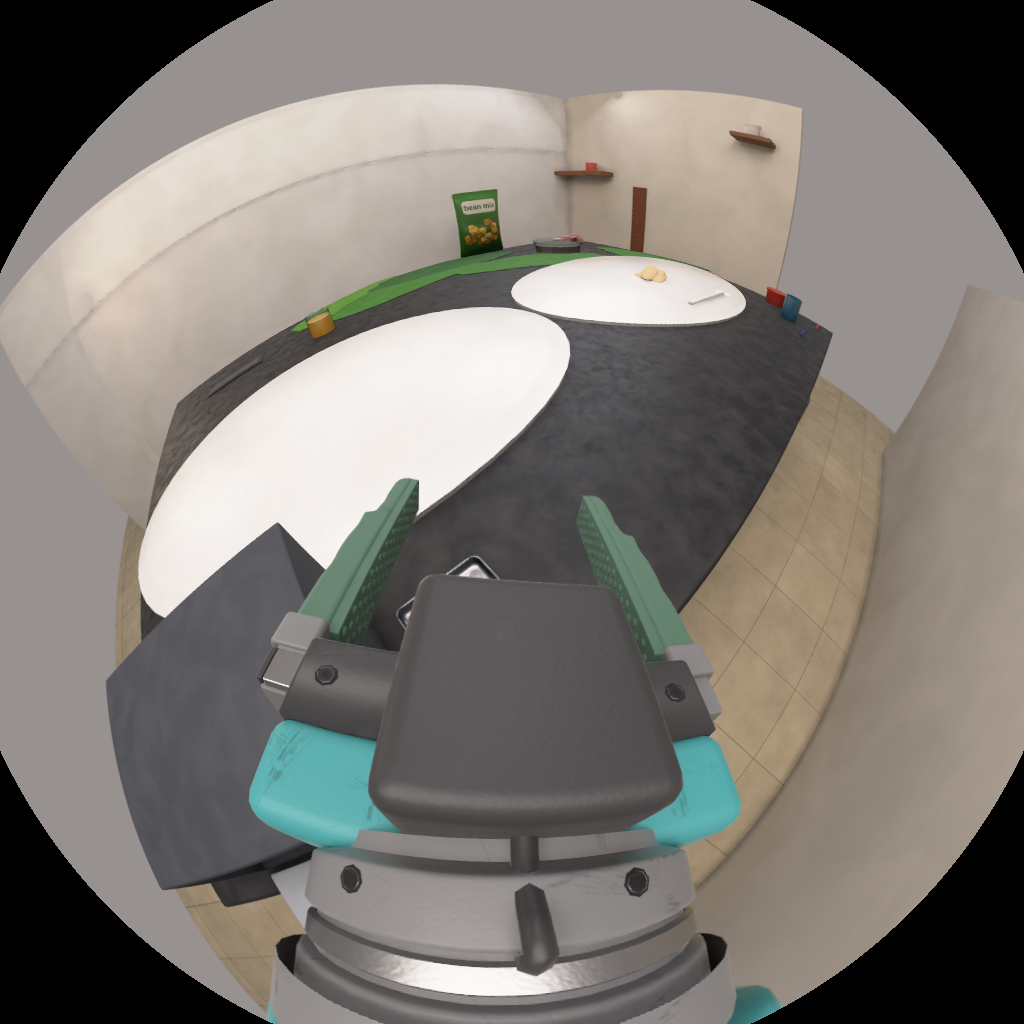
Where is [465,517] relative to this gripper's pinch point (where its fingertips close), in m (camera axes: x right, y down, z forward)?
(-0.061, 0.013, 0.316)

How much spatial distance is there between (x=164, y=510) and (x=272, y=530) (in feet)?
2.271

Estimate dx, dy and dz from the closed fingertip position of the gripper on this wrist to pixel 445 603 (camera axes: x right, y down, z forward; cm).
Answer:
(-0.3, 1.7, -12.4)

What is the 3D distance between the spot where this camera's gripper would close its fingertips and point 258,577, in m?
0.237

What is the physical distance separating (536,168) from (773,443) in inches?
108.77

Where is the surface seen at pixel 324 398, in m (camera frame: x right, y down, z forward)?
(-0.440, -0.266, 0.685)

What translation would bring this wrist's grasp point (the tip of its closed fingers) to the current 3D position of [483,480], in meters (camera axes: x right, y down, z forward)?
(-0.038, -0.044, 0.355)

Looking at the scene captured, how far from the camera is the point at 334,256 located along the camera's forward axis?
4.630 feet

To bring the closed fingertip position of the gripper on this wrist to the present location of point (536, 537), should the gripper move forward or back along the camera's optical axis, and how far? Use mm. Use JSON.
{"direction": "forward", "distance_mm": 287}

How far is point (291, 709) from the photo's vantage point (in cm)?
4.3

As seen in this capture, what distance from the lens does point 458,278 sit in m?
1.287

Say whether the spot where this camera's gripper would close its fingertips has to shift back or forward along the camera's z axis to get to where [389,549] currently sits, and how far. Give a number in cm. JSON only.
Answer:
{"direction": "back", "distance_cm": 5.0}

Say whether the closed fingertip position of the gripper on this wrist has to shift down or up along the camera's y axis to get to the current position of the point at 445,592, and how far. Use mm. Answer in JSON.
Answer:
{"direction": "down", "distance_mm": 16}

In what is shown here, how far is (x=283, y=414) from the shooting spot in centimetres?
67.4

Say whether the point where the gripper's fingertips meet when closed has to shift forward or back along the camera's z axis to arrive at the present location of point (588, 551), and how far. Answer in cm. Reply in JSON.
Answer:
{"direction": "back", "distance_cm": 2.2}

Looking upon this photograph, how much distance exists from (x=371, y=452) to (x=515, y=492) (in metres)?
0.261

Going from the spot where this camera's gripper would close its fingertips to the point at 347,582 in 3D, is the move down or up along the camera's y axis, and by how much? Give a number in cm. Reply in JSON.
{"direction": "down", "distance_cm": 2.5}

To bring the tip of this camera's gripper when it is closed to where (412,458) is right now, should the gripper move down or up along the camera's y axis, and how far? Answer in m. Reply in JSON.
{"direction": "up", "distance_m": 0.081}

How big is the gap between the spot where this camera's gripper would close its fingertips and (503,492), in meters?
0.339

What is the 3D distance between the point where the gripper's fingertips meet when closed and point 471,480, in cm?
36.4
